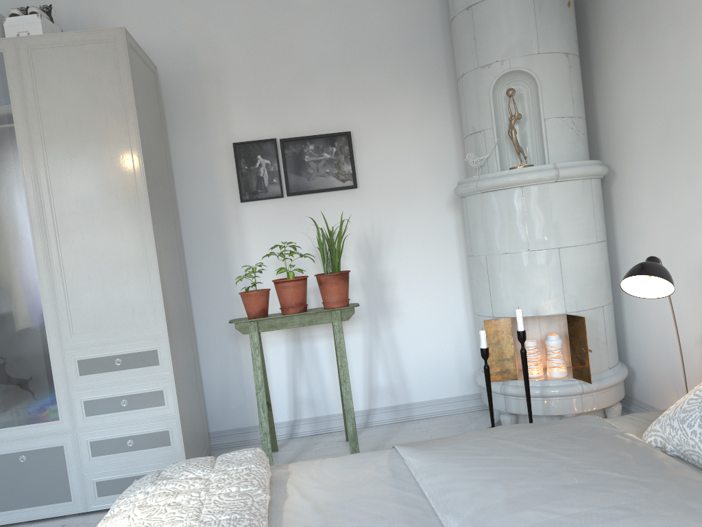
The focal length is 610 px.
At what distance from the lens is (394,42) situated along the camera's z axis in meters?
3.56

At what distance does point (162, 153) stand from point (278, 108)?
0.72 metres

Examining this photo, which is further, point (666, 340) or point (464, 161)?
point (464, 161)

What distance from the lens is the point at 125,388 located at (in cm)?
279

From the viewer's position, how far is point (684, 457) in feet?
4.35

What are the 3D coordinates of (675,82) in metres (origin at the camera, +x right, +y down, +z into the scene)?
(1.37, -0.81, 2.57)

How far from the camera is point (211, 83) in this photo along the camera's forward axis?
137 inches

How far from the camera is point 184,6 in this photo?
3452mm

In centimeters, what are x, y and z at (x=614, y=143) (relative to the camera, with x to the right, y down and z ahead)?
(135, -67, 311)

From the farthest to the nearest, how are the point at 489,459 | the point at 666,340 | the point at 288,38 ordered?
the point at 288,38, the point at 666,340, the point at 489,459

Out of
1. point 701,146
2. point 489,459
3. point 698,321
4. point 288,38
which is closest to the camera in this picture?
point 489,459

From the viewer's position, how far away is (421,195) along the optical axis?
3614mm

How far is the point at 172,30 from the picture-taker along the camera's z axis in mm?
3453

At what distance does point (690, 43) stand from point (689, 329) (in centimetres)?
120

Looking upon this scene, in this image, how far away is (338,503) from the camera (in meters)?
1.31

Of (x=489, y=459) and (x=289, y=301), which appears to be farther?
(x=289, y=301)

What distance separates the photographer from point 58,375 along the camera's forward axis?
2.77 m

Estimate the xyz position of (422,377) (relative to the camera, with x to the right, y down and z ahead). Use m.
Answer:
(0.43, 0.62, 3.67)

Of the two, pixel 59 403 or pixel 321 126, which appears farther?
pixel 321 126

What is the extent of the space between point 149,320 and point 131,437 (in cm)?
55

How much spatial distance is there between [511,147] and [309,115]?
1189mm

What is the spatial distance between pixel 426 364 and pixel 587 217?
51.0 inches

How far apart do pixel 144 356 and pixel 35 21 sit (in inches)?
64.6
